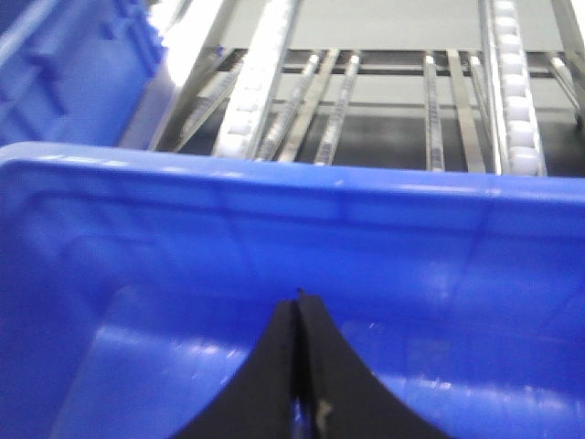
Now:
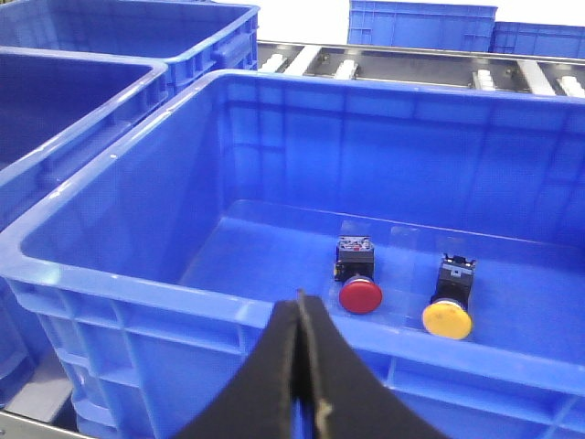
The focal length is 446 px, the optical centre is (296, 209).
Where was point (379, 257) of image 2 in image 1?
hidden
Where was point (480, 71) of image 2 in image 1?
out of view
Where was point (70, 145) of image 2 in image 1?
out of view
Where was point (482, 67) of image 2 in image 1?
out of view
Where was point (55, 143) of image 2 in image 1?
out of view
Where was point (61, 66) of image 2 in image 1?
out of view
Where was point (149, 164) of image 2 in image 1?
out of view
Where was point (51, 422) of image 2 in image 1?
out of view
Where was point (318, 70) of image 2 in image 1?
out of view
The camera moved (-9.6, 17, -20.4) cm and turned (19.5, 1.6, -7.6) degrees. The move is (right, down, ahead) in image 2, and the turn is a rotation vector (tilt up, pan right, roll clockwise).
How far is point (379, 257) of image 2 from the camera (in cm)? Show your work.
Same point in image 1: hidden, so can't triangulate
Estimated depth ≈ 44.8 cm
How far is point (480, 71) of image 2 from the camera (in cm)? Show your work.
Same point in image 1: out of view, so can't triangulate
Estimated depth ≈ 86.8 cm
